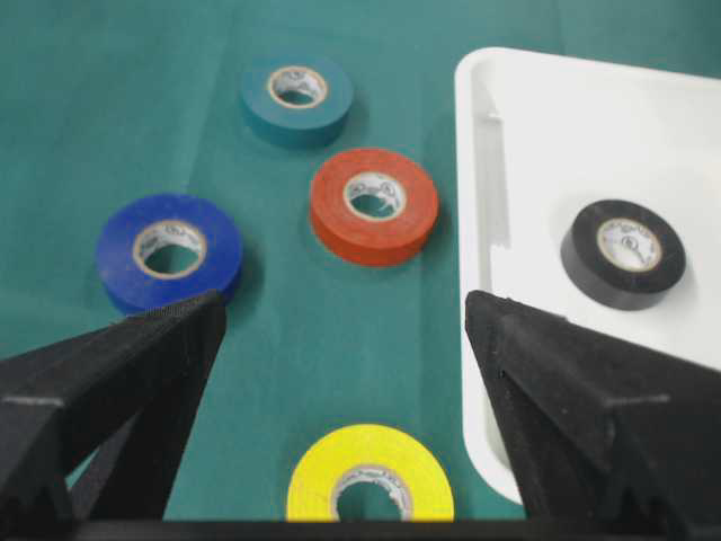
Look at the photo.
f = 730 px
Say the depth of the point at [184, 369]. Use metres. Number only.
0.130
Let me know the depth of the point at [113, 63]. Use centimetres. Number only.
45.8
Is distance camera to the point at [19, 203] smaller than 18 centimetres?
no
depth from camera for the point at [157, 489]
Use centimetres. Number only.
11.9
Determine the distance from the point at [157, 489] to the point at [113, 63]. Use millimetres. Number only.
397
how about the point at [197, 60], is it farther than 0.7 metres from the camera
no
